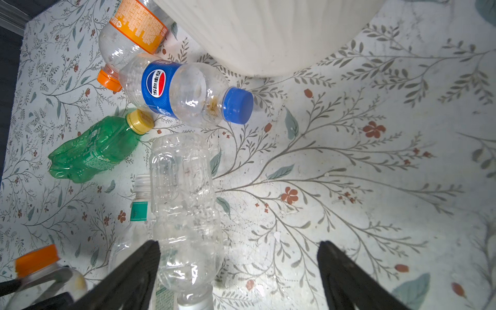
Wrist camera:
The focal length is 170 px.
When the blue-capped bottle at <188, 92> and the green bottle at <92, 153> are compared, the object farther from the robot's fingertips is the green bottle.
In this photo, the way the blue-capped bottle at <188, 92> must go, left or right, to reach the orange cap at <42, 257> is left.
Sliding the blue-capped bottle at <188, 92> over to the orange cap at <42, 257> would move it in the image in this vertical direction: down.
